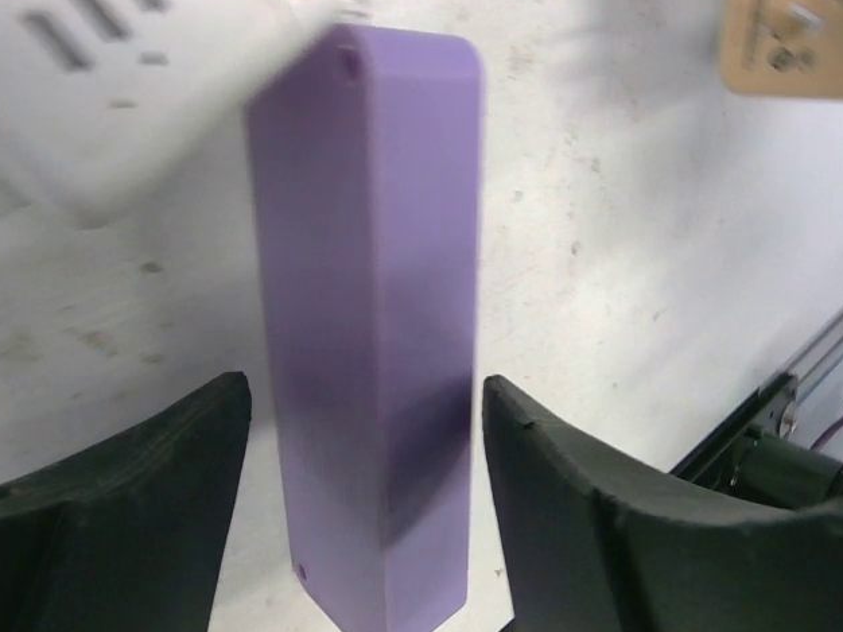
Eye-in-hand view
In the horizontal range covered by the white power strip @ 78,78 and the purple power strip @ 364,123, is the white power strip @ 78,78 at the right or left end? Answer in JSON. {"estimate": "left"}
Suppose someone rolled the white power strip @ 78,78 directly at the purple power strip @ 364,123. Would it head toward the right or left of the photo? Answer in JSON. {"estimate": "right"}
Assuming identical actual sizes, which would cover fewer pixels: the purple power strip @ 364,123 or the white power strip @ 78,78? Answer in JSON. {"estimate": "the purple power strip"}
